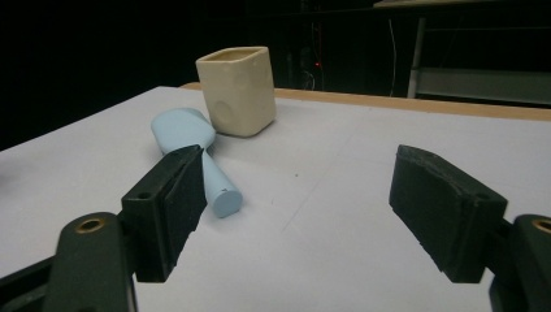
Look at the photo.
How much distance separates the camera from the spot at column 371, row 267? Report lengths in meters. 0.201
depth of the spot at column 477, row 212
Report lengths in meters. 0.067
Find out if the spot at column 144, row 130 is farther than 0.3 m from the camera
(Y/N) Y
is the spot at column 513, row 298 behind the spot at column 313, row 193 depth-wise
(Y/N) N
